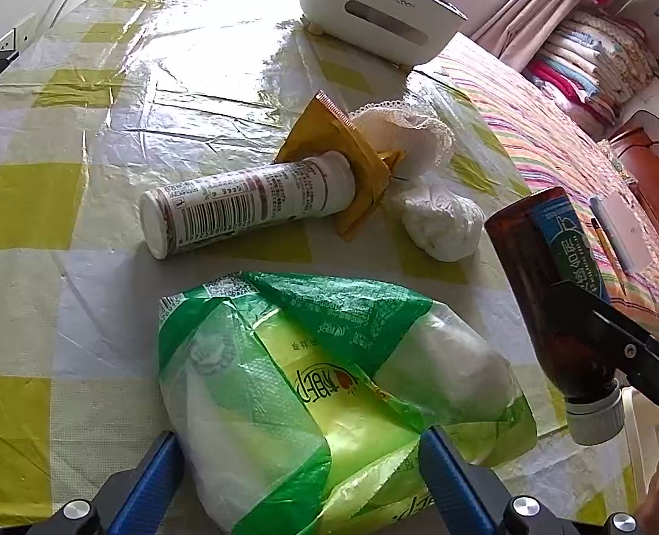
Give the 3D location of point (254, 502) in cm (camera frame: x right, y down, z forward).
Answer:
(-1.9, 6.1, 8.2)

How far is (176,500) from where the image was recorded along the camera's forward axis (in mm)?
98

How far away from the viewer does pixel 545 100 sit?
1.34 meters

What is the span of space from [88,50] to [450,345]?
1.068 feet

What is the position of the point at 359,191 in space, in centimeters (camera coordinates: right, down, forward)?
(1.6, -4.0, 19.4)

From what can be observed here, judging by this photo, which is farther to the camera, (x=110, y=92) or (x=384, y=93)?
(x=384, y=93)

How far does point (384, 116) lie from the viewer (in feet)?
0.72

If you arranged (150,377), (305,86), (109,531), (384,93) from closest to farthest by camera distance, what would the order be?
(109,531) < (150,377) < (305,86) < (384,93)

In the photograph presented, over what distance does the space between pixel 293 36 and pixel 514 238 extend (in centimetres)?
37.1

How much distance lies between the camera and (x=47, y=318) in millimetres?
111

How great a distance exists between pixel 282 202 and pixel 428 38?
1.306ft

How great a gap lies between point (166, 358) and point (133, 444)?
0.106 ft

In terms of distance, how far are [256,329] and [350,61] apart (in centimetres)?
38.9

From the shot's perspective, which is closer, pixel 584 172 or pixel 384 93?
pixel 384 93

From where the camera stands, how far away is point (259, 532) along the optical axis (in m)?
0.08

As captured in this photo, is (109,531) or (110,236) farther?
(110,236)

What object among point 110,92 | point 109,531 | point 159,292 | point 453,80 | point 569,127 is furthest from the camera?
point 569,127

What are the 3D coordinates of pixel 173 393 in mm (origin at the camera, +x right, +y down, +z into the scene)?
(-50, 39, 107)

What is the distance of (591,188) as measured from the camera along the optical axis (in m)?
0.69

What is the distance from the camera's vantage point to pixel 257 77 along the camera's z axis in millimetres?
279

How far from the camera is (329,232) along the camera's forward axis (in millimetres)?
203

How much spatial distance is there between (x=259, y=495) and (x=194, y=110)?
0.22 m

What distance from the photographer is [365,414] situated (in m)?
0.11
